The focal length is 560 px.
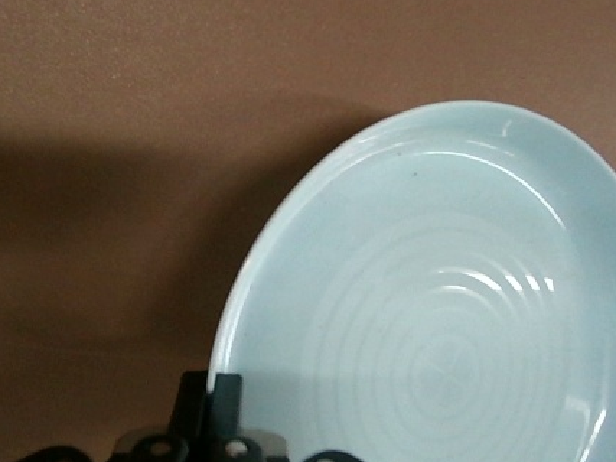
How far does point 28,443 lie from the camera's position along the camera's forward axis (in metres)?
0.184

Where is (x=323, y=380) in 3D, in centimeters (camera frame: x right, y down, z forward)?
(0.5, 4.9, 18.6)

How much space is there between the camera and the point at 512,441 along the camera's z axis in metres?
0.224

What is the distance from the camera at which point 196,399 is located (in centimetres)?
14.1

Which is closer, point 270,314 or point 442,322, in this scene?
point 270,314

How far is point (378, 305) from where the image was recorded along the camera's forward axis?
0.628 ft

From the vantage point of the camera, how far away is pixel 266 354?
17.4 centimetres

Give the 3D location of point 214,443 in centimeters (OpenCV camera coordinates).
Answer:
(-2.0, 4.6, 12.0)

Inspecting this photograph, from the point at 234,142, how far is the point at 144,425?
0.351 feet

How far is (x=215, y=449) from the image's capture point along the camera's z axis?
0.386 feet

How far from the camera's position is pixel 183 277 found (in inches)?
7.64

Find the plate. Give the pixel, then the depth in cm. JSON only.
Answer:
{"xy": [465, 319], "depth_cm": 20.7}

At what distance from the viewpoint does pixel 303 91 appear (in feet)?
0.647

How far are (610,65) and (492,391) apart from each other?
0.492 ft

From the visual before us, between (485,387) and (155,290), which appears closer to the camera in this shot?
(155,290)

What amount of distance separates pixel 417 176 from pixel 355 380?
0.233 feet

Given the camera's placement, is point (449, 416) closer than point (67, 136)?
No

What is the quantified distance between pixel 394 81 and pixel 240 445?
0.474 feet
